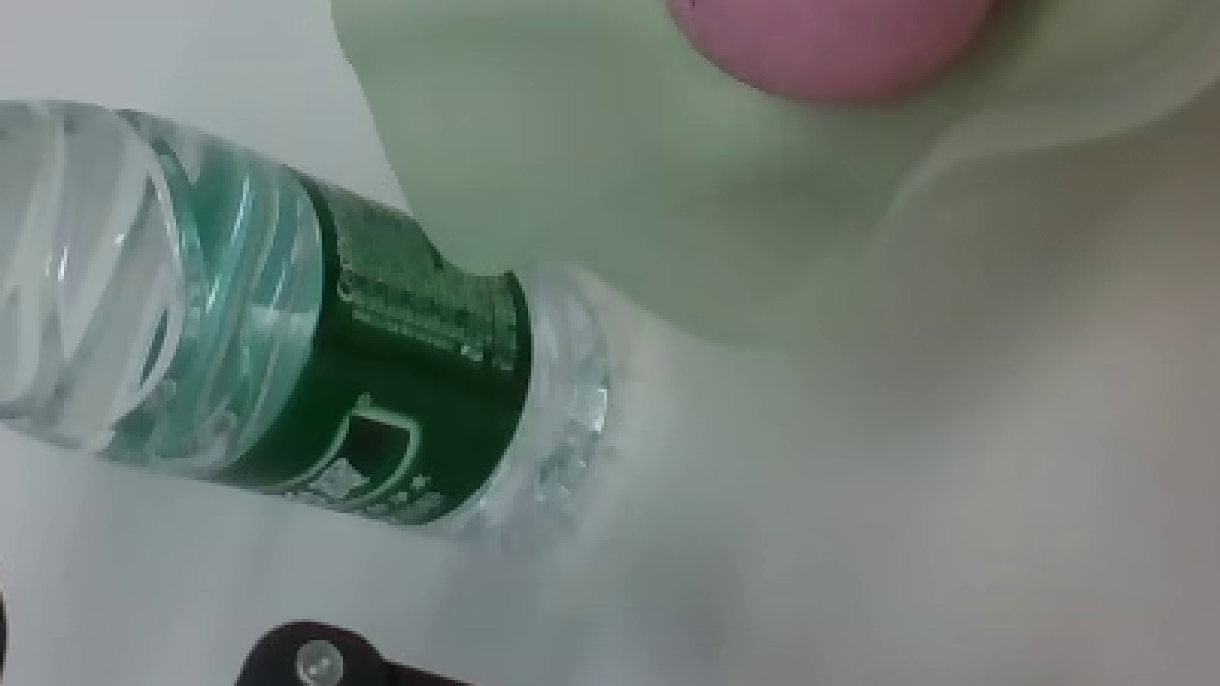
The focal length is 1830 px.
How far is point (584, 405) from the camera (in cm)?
36.2
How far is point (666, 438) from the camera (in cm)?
35.6
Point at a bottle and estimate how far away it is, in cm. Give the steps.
Location: (116, 283)
Edge pixels: (90, 451), (176, 125)
Apparent size = sqrt((176 - 90)^2 + (451 - 125)^2) = 337 px
True size ≈ 5.7 cm
Depth = focal length * true size / apparent size = 1830 * 5.7 / 337 = 31.0 cm
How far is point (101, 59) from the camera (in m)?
0.551
